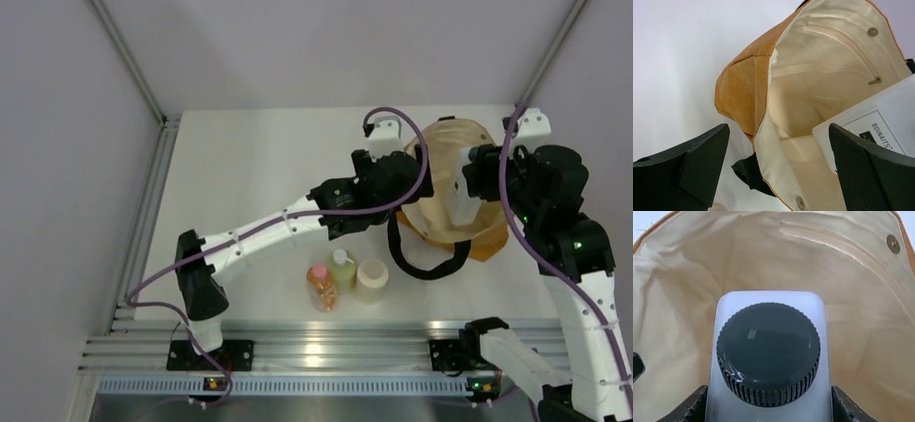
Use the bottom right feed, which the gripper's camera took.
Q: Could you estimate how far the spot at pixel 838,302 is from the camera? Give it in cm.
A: approx. 37.1 cm
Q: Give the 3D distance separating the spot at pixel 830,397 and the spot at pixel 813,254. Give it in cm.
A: approx. 20.7 cm
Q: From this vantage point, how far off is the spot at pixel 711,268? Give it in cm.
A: approx. 34.5 cm
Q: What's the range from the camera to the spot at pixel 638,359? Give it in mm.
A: approx. 190 mm
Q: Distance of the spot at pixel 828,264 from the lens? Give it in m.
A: approx. 0.327 m
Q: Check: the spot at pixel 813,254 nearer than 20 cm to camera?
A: no
